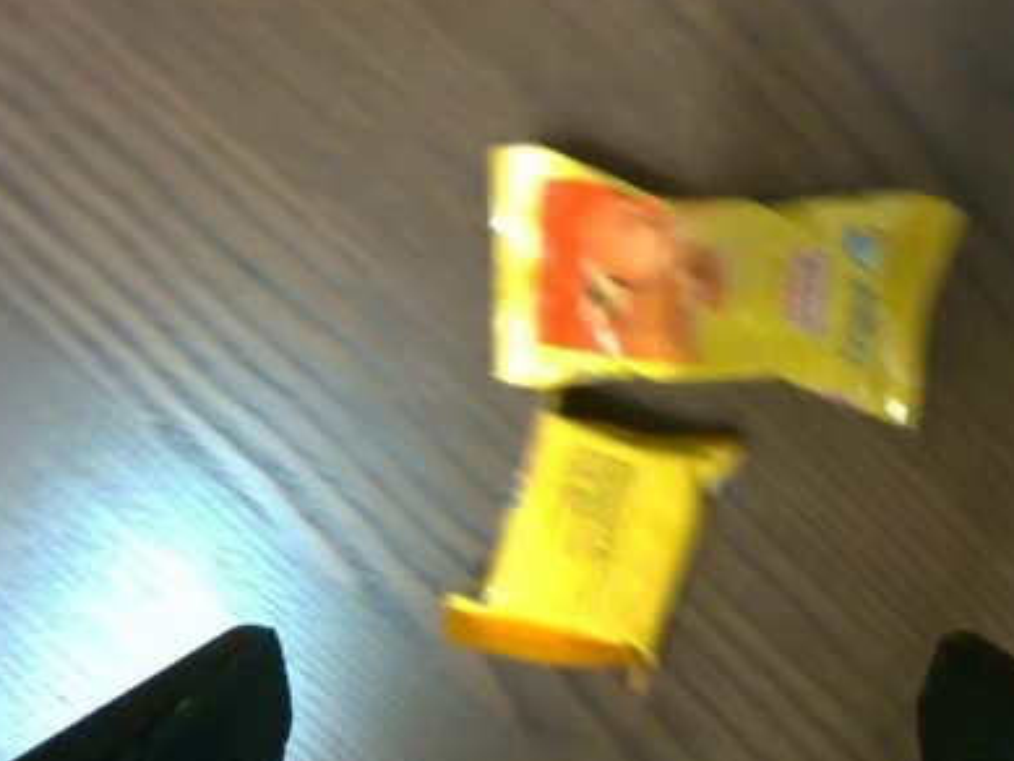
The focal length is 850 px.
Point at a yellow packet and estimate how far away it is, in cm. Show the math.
Position in the image: (606, 514)
Edge pixels: (539, 660), (633, 434)
Apparent span = √((633 − 539)² + (660 − 434)²) = 245 px
True span ≈ 7.1 cm
Distance from the camera = focal length × true span ÷ apparent span = 850 × 7.1 ÷ 245 = 24.6 cm
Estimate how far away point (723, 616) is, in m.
0.264
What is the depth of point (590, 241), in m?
0.227
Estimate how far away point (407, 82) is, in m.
0.245
